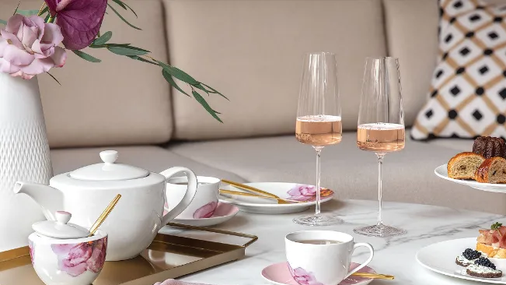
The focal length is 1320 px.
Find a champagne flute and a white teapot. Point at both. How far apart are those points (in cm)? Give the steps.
Champagne flute: at (381, 125), depth ≈ 196.7 cm
White teapot: at (102, 191), depth ≈ 165.8 cm
Gap in the image plane ≈ 38.3 cm
Depth gap = 196.7 - 165.8 = 30.9 cm
Total distance = sqrt(gap in the image plane^2 + depth gap^2) = sqrt(38.3^2 + 30.9^2) = 49.2 cm
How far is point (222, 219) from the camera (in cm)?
197.6
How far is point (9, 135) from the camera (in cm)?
172.1
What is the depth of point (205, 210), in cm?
196.8
